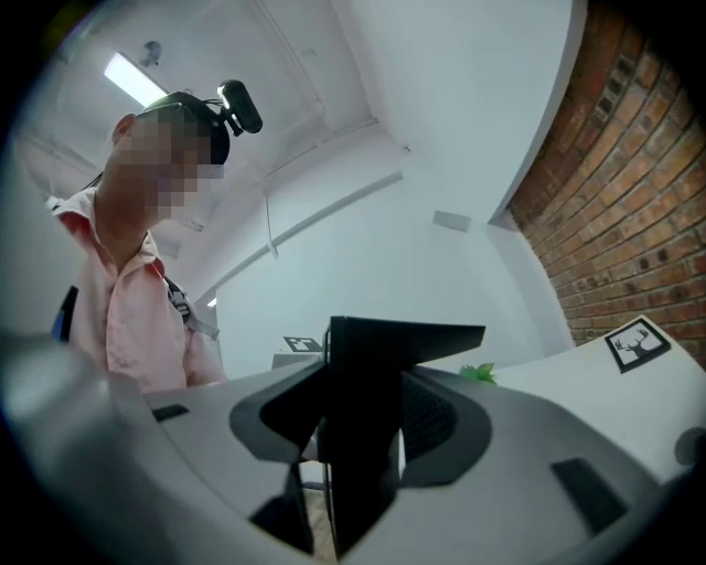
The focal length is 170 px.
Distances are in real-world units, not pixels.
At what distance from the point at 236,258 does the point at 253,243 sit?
10.62 inches

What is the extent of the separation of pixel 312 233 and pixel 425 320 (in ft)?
3.44

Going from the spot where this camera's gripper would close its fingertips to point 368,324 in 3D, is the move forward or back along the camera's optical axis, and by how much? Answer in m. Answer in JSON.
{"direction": "back", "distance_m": 0.021}

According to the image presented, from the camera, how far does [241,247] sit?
4.945 ft

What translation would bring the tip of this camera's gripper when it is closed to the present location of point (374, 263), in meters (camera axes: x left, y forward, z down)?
(-0.117, 0.975, -0.154)

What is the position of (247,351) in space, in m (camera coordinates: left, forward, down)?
(0.962, 1.232, 0.639)

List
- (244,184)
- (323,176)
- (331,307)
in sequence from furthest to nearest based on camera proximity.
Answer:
1. (244,184)
2. (323,176)
3. (331,307)

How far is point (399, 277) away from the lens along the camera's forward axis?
1.01 metres

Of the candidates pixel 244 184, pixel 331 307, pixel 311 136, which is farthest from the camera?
pixel 244 184

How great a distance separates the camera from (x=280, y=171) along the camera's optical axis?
162.4cm

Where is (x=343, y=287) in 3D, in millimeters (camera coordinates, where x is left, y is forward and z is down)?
(94, 1103, 60)

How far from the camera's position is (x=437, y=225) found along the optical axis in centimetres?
101.1

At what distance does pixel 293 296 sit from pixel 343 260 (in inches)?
18.33

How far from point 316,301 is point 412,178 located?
1094mm

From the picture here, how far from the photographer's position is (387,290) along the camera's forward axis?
1.01 meters

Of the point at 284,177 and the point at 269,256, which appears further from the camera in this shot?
the point at 284,177

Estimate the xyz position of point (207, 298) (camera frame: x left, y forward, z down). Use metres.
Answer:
(1.861, 1.649, 0.249)

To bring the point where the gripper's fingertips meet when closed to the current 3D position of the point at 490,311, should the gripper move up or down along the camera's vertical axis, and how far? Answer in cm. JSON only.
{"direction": "down", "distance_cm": 13.5}

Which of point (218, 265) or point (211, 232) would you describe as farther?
point (211, 232)

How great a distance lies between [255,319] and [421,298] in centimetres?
132.6

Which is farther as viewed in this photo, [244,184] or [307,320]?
[244,184]

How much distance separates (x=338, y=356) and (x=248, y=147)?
2.30 m

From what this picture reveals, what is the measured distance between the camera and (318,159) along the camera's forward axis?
1.47m

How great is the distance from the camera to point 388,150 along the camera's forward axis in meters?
1.23

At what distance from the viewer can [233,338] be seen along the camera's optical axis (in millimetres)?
1324

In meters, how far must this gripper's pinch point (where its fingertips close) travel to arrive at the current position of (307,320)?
1.10

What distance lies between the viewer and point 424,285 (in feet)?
3.12
